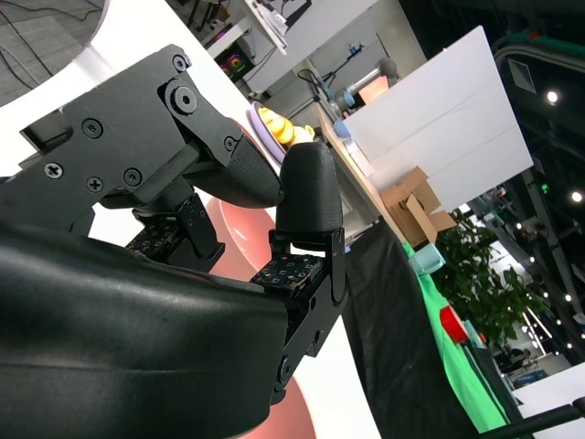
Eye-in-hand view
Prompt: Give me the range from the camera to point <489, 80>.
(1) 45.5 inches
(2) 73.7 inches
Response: (2) 73.7 inches

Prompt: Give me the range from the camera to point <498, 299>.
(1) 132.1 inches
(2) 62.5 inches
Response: (1) 132.1 inches

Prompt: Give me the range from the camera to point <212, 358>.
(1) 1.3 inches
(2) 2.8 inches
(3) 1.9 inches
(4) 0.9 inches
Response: (2) 2.8 inches

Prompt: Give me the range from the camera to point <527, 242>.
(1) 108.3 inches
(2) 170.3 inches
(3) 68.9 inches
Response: (2) 170.3 inches

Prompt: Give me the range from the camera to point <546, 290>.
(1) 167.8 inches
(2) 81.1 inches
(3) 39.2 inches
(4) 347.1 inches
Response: (1) 167.8 inches

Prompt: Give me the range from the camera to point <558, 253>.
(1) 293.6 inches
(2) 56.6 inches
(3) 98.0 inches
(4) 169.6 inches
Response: (4) 169.6 inches

